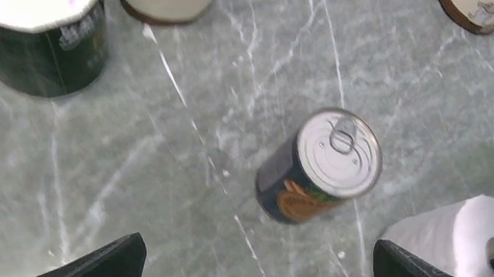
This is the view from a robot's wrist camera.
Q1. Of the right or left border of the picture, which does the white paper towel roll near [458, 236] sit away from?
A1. left

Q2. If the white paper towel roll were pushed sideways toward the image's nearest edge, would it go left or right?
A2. right

